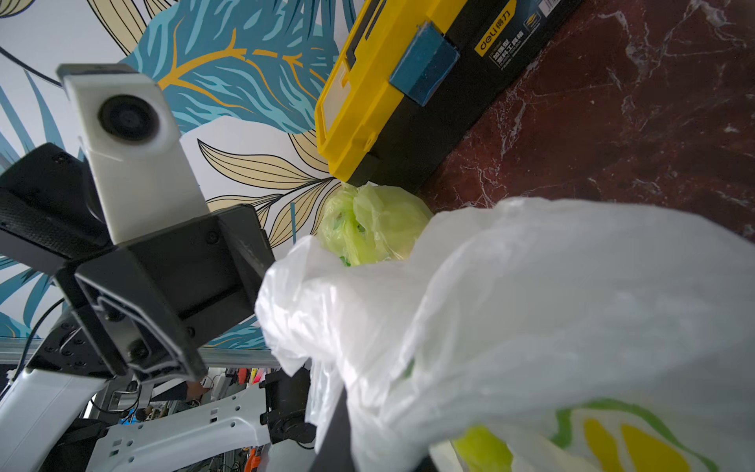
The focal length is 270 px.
Q: How far would my fingertips travel in a straight line to get to the lime-green bag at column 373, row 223 (cm)? Roughly is fine.
A: 25 cm
